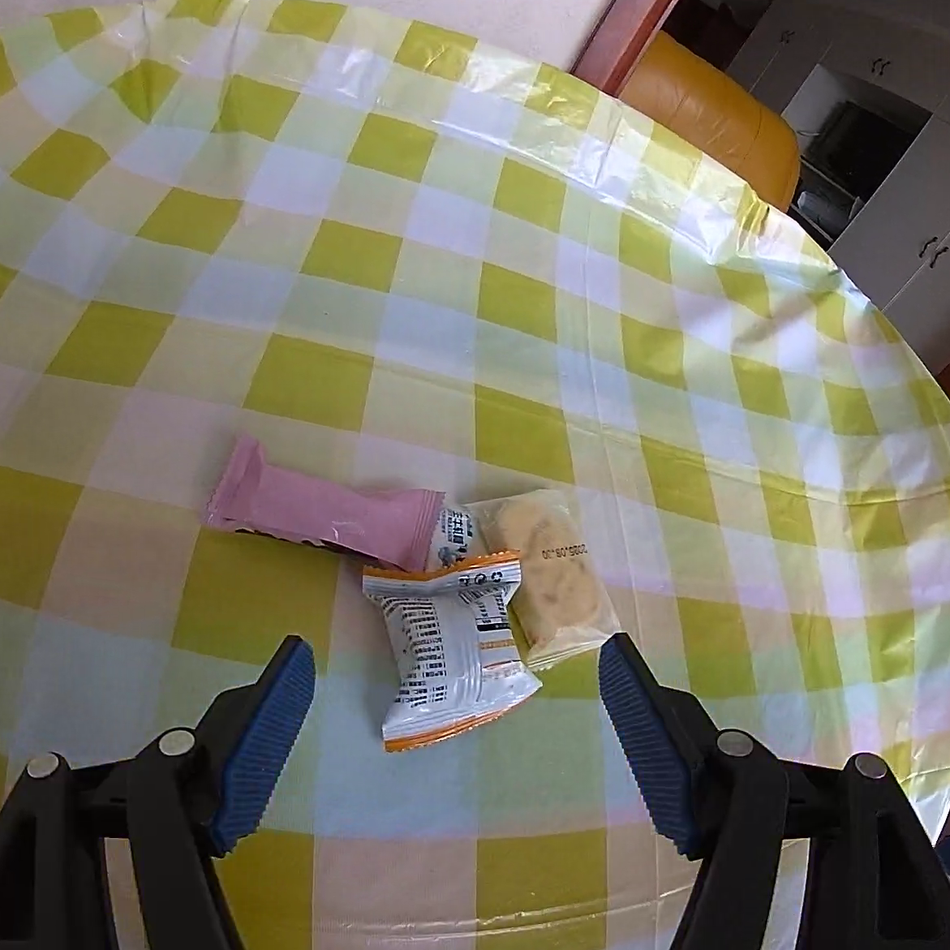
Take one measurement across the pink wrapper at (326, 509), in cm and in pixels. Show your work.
True size ≈ 8.3 cm
Edges: (221, 479), (430, 539)
Size in pixels = sqrt((430 - 221)^2 + (539 - 479)^2) = 217 px
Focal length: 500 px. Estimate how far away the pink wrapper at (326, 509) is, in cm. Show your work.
Depth = focal length * true size / size in pixels = 500 * 8.3 / 217 = 19.1 cm
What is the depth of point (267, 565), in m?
0.178
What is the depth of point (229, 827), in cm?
6.1
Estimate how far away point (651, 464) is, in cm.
29.5
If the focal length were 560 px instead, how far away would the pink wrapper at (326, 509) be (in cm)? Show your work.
Depth = focal length * true size / size in pixels = 560 * 8.3 / 217 = 21.4 cm
